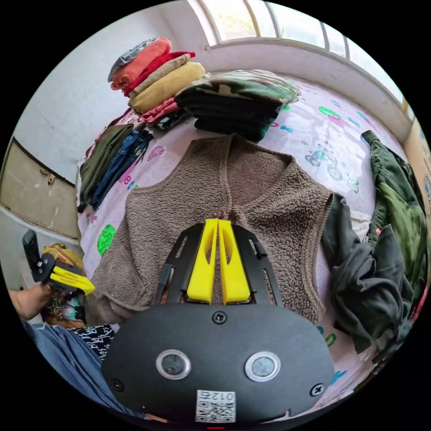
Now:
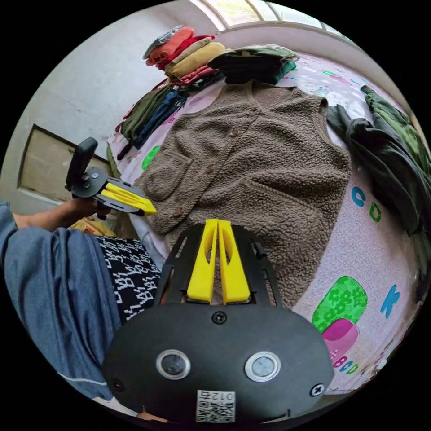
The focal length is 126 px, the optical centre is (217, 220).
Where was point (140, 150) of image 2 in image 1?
[96, 214]
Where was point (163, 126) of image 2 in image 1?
[119, 186]
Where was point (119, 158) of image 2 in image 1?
[79, 211]
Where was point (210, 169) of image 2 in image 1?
hidden
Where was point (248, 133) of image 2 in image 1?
hidden
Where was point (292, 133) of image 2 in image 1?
hidden
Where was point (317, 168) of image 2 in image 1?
hidden
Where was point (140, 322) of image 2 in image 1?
on the gripper
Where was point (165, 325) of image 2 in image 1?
on the gripper
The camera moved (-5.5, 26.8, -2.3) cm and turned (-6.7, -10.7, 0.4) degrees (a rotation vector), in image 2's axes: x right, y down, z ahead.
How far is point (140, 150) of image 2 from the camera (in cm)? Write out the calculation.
In image 1: (96, 214)
Lens distortion: too large to triangulate
Estimated depth ≈ 49.7 cm
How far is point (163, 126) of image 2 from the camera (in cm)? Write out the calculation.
In image 1: (119, 186)
Lens distortion: too large to triangulate
Estimated depth ≈ 48.3 cm
